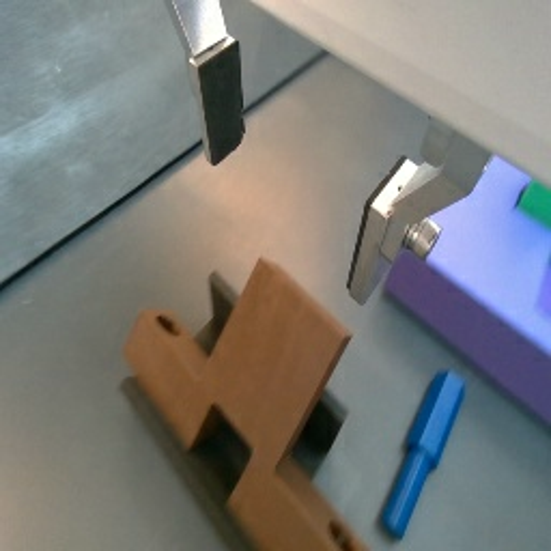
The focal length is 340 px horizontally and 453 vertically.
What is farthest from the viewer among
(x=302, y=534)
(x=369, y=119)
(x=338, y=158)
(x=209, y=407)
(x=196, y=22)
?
(x=369, y=119)

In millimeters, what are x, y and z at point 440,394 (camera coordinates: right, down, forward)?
(125, 66, 245)

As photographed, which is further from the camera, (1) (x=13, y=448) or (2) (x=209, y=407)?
(1) (x=13, y=448)

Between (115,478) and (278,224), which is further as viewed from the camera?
(278,224)

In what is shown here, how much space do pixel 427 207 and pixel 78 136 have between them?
0.328 m

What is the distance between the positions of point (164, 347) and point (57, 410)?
0.098 m

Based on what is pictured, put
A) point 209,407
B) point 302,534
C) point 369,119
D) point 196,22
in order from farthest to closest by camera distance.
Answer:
point 369,119 → point 209,407 → point 302,534 → point 196,22

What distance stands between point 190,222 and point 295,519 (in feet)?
0.752

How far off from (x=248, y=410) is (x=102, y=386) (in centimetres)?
13.0

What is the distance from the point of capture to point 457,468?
0.241m

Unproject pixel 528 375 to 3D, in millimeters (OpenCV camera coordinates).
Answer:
(192, 56, 247)

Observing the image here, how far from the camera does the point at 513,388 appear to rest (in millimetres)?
260

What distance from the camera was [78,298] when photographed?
28.8 cm

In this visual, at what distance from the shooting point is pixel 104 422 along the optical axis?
0.241m

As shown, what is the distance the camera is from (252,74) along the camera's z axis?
431mm

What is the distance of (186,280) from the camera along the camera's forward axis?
0.303 meters

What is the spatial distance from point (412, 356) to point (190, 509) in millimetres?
194

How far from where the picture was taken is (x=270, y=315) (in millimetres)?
193

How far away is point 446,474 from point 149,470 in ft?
0.687

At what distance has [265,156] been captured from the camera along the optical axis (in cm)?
39.2

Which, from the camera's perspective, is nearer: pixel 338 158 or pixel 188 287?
pixel 188 287

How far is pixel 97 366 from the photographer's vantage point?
0.261 metres

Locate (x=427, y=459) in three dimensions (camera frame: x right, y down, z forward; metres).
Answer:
(0.107, 0.094, 0.226)
